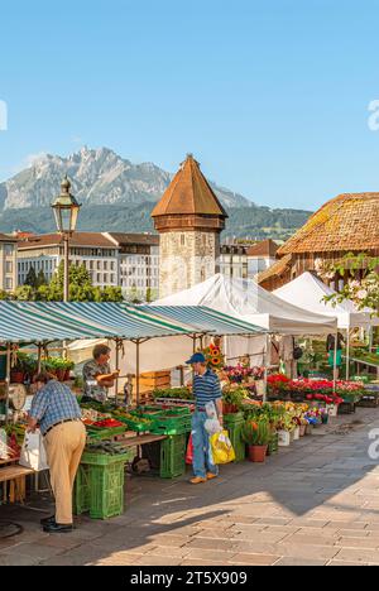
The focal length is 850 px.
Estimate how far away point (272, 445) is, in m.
13.578
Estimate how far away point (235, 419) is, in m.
12.828
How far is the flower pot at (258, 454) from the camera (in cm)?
1280.5
